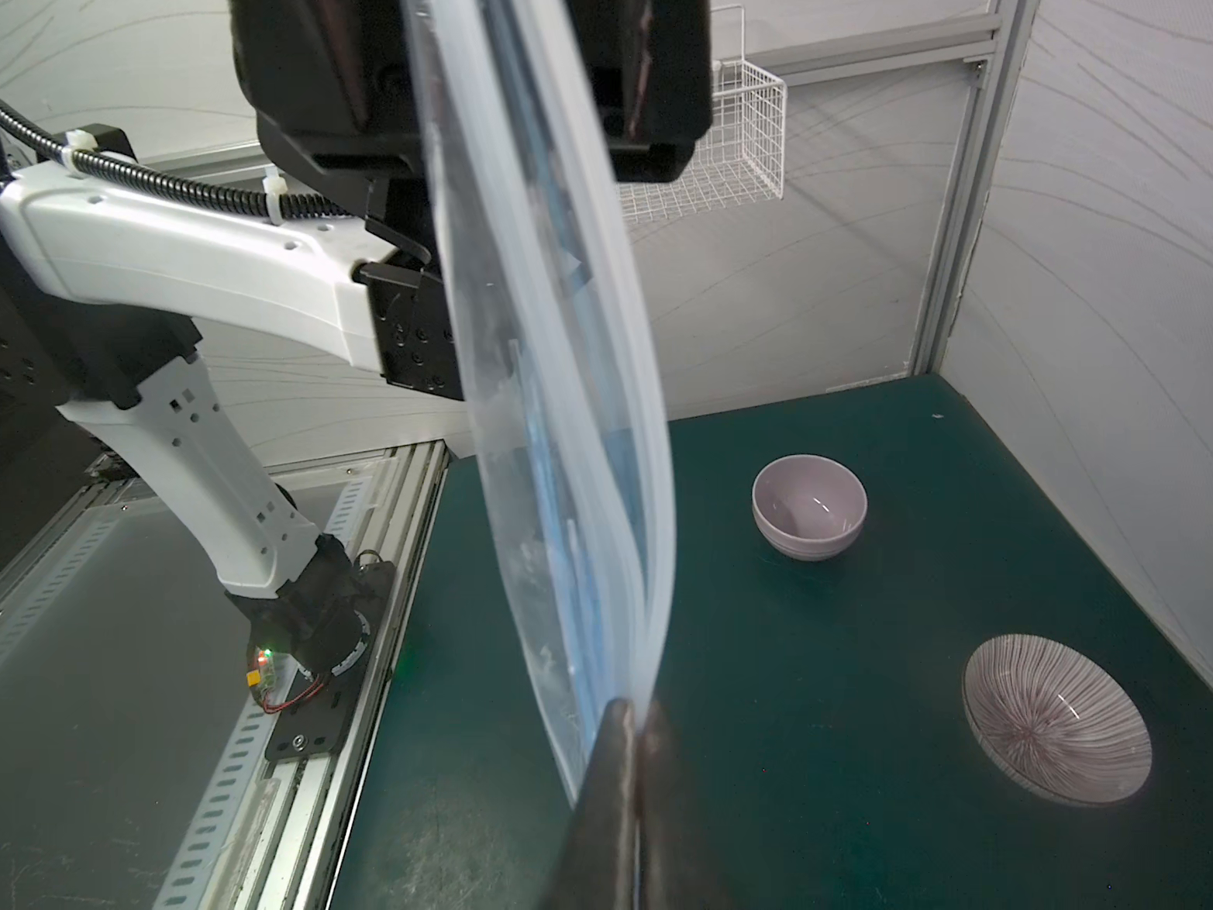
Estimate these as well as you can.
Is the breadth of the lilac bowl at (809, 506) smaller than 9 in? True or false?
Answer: True
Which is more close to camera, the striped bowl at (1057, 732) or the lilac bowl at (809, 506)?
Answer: striped bowl
